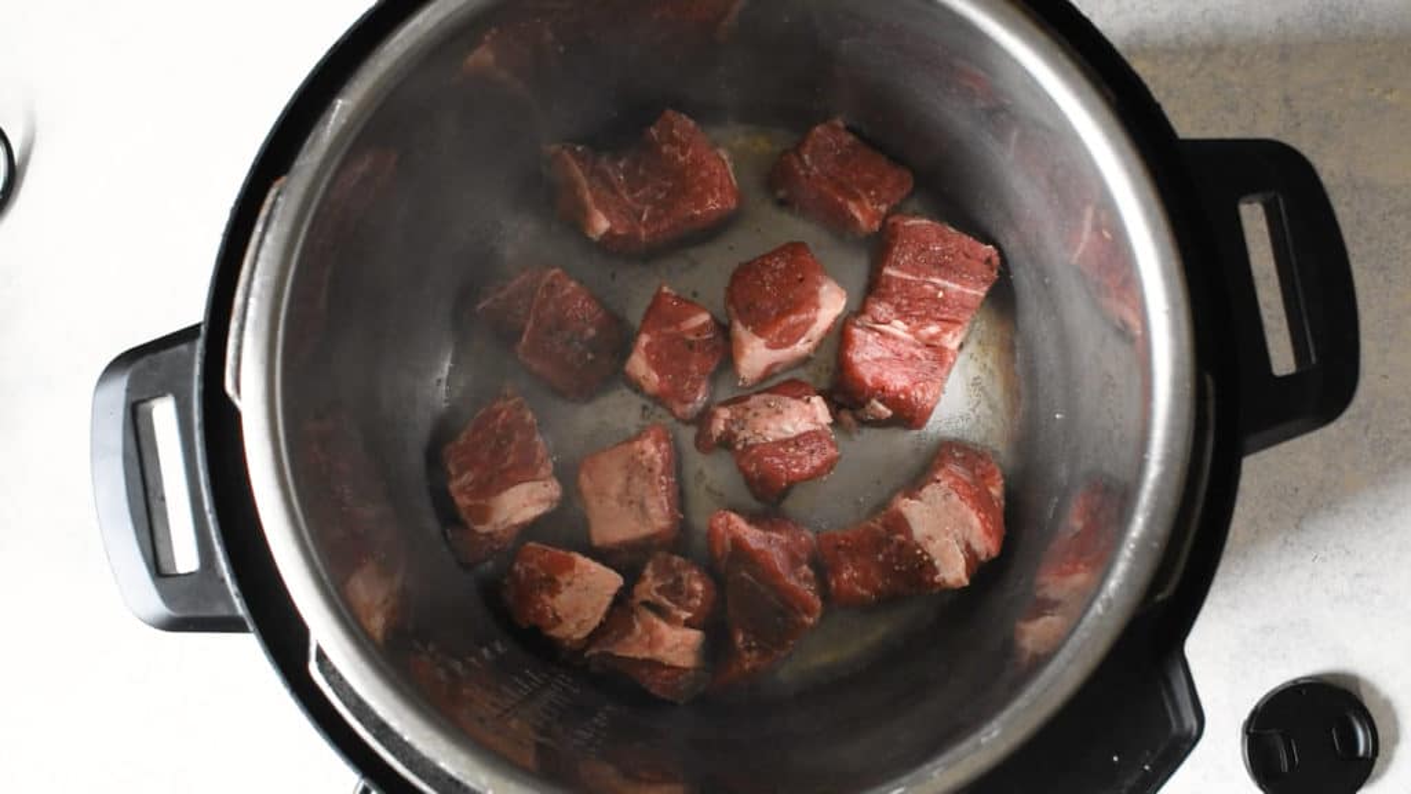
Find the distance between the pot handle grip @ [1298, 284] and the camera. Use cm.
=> about 38.9 cm
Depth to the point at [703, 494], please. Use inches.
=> about 17.8 in
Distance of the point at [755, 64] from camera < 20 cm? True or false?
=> false
